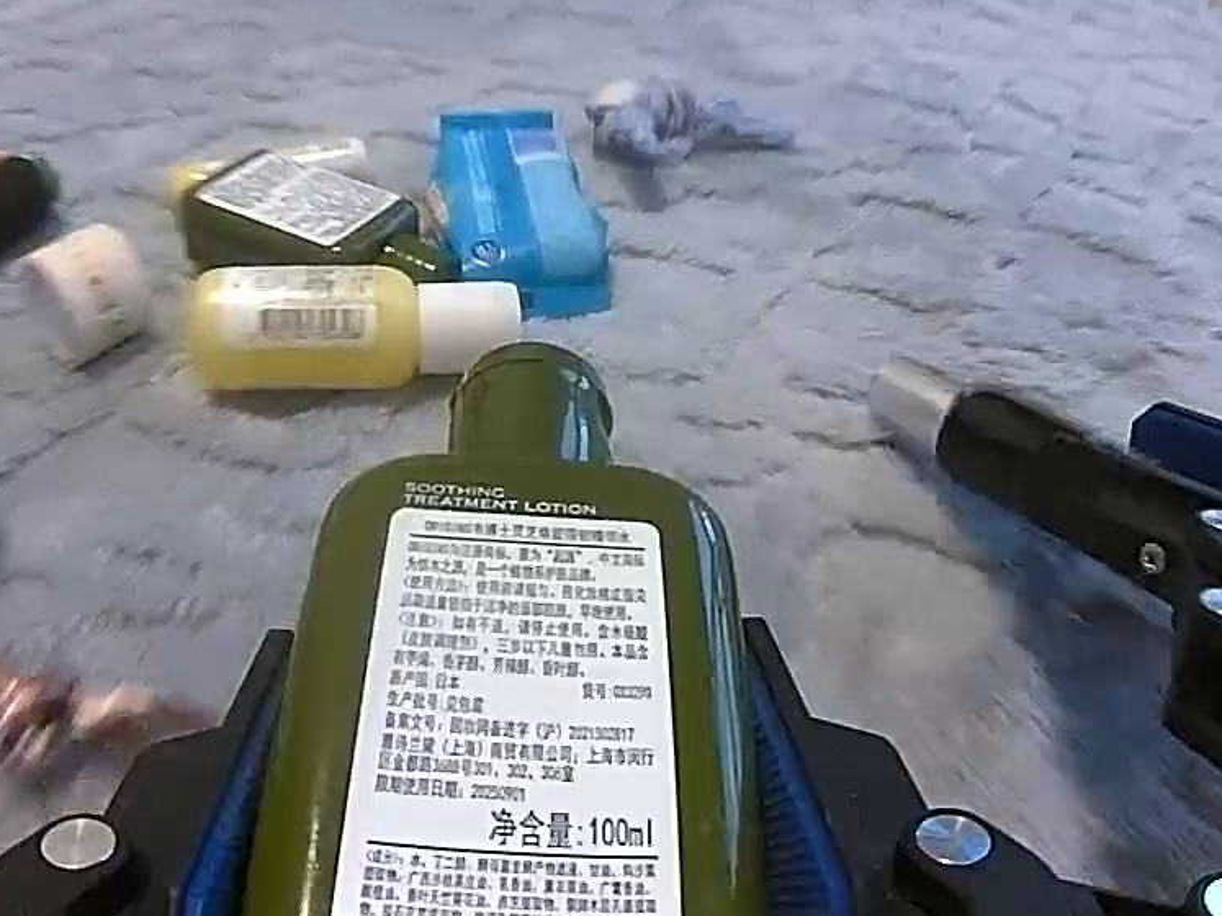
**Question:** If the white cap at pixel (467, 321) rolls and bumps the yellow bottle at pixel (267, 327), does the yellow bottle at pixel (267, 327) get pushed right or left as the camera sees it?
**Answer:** left

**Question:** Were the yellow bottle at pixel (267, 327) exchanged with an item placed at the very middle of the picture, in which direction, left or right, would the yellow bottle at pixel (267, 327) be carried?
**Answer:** right

